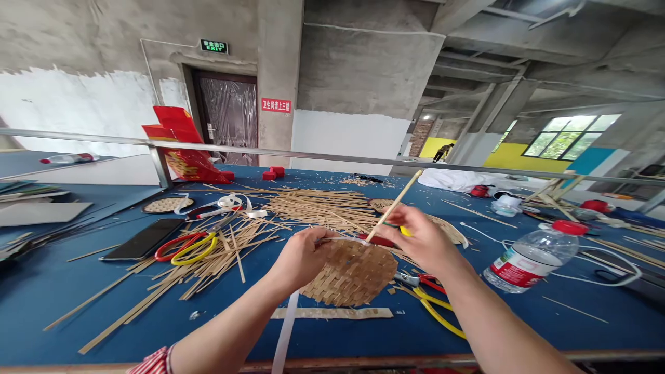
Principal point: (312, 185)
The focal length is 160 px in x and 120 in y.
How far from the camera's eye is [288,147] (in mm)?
2641

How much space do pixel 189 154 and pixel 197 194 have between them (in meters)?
0.23

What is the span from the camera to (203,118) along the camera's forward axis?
275.8cm

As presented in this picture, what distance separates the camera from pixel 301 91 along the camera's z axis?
260.8 cm

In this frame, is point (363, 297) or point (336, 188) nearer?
point (363, 297)

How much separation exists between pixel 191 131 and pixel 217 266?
71.5 cm

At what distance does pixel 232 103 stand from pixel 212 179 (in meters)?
2.59

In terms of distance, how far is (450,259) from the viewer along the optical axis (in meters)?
0.18

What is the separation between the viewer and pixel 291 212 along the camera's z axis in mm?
615

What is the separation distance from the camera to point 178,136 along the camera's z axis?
665 millimetres

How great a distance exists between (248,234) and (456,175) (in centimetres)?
143.8

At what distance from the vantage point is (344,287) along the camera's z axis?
279mm

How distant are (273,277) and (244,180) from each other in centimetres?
85.3

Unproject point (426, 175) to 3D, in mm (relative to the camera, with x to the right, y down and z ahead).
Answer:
(887, -107, 1270)

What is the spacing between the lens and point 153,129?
2.046 feet

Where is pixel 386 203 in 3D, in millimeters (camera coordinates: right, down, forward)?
(355, 112, 776)

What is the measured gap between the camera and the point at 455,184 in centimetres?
117.6

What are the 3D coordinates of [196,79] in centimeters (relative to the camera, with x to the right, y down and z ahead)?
(-167.9, -204.8, 235.9)

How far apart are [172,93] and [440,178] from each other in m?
3.52
